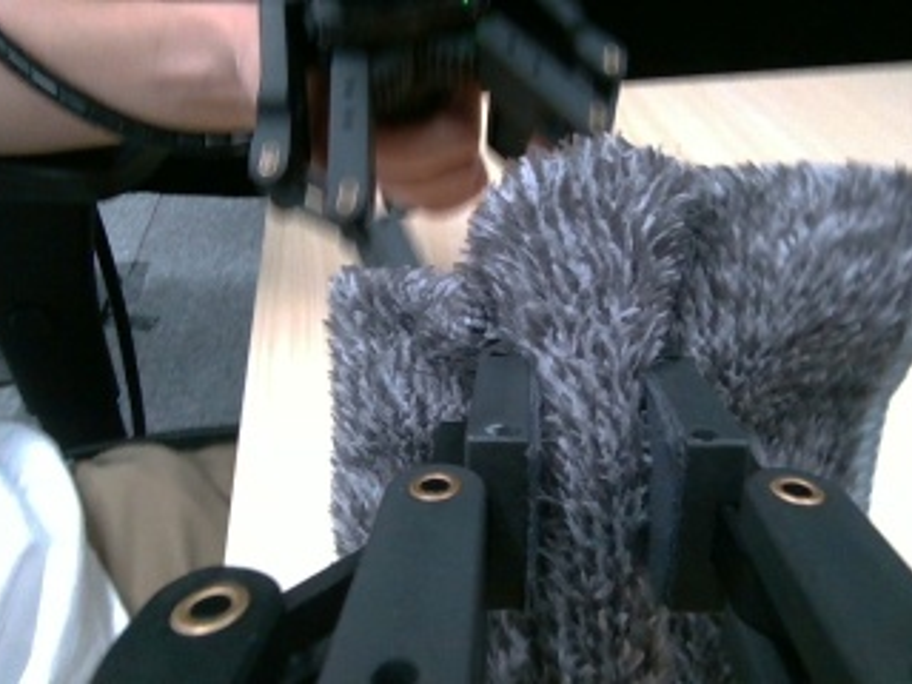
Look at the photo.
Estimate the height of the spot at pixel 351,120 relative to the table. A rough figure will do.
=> around 14 cm
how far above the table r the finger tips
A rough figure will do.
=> around 13 cm
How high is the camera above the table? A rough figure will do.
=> around 21 cm
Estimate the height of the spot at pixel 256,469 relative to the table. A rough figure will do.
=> around 0 cm
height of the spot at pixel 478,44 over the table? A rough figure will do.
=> around 15 cm
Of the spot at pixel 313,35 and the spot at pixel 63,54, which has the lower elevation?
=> the spot at pixel 63,54
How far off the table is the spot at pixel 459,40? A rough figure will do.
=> around 15 cm
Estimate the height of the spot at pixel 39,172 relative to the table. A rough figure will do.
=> around 5 cm
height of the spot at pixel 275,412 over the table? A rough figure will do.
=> around 0 cm
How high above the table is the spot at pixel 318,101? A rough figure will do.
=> around 14 cm
